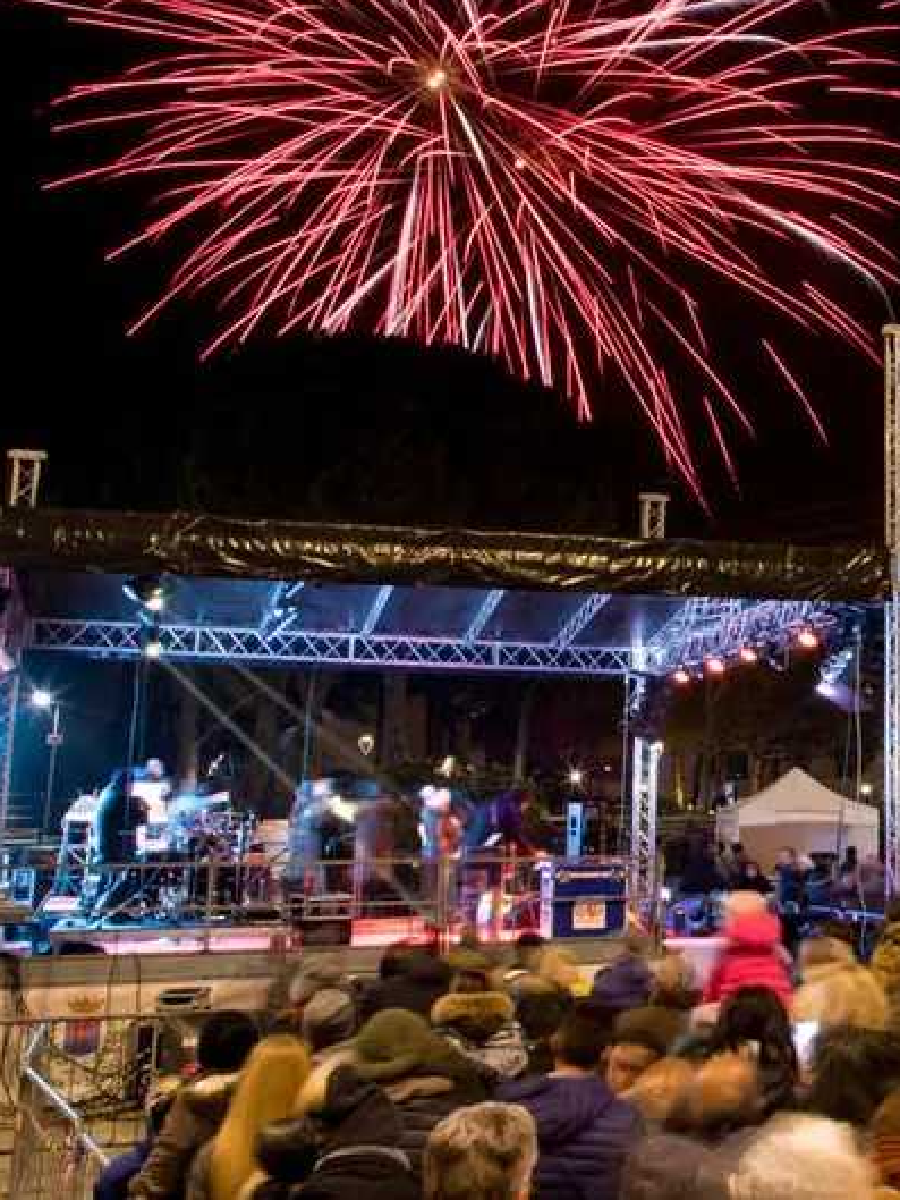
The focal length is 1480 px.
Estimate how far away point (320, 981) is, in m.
6.055
